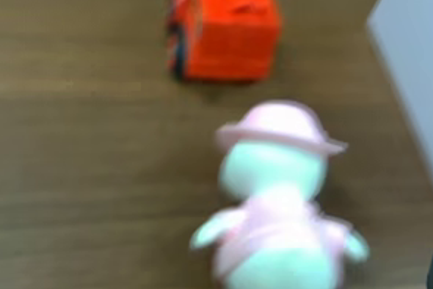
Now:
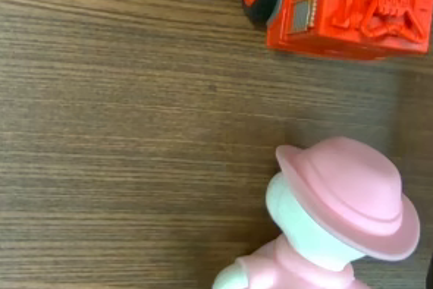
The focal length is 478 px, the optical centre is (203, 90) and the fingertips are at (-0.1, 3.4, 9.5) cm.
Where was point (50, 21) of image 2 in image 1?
[38, 101]
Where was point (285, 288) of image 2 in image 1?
[255, 214]
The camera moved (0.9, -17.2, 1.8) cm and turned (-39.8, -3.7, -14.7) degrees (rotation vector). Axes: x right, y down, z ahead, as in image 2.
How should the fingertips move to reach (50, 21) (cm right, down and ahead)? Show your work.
In image 1: (38, 101)
Lens distortion: small
With the camera's turn undone = (38, 101) rotated by (39.8, 3.7, 14.7) degrees = (83, -340)
Disparity in y = -340 − 21 = -361 px
Pixels from centre = -340 − 90 = -430 px
Depth = (focal length × move down − pixels from centre × move ahead) / disparity = (478 × (-17.2) − (-430) × 1.8) / (-361) = (-8221.6 − (-774)) / (-361) = -7447.6 / (-361) = 20.6 cm
Right of the camera = (x − centre x) × depth / focal length = (50 − 203) × 20.6 / 478 = -6.6 cm
Down from the camera = (y − centre y) × depth / focal length = (21 − 90) × 20.6 / 478 = -3.0 cm
From the fingertips = (right, down, depth) − fingertips = (-6.6, -3.0, 20.6) − (-0.1, 3.4, 9.5) = (-6.5, -6.4, 11.1) cm
Between the fingers? no
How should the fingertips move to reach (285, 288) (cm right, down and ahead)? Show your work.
In image 1: (255, 214)
Lens distortion: small
With the camera's turn undone = (255, 214) rotated by (39.8, 3.7, 14.7) degrees = (302, -117)
Disparity in y = -117 − 288 = -405 px
Pixels from centre = -117 − 90 = -207 px
Depth = (focal length × move down − pixels from centre × move ahead) / disparity = (478 × (-17.2) − (-207) × 1.8) / (-405) = (-8221.6 − (-372.6)) / (-405) = -7849 / (-405) = 19.4 cm
Right of the camera = (x − centre x) × depth / focal length = (285 − 203) × 19.4 / 478 = 3.3 cm
Down from the camera = (y − centre y) × depth / focal length = (288 − 90) × 19.4 / 478 = 8.0 cm
From the fingertips = (right, down, depth) − fingertips = (3.3, 8.0, 19.4) − (-0.1, 3.4, 9.5) = (3.4, 4.6, 9.9) cm
Between the fingers? no
